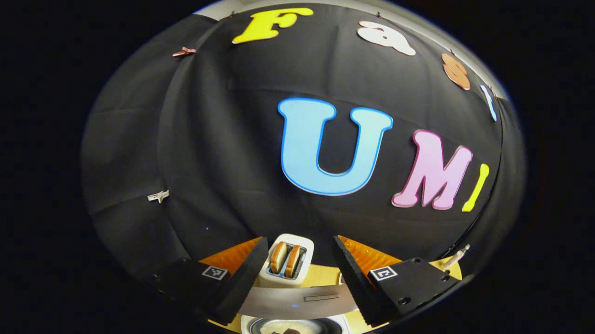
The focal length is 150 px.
<question>Which of the two, point x=221, y=177 or point x=350, y=134, is further from the camera?</question>
<answer>point x=221, y=177</answer>
<question>Of the two, point x=339, y=111 and point x=224, y=203, which one is farther back?</question>
<answer>point x=224, y=203</answer>
<question>For this image, determine the depth of point x=367, y=189. [cm] Digits only.</question>
<answer>41.6</answer>
<question>Looking at this photo, what's the depth of point x=319, y=280, in cm? Digits only.</question>
<answer>39.5</answer>
<question>depth of point x=263, y=116
[cm] Digits only.</question>
<answer>41.4</answer>
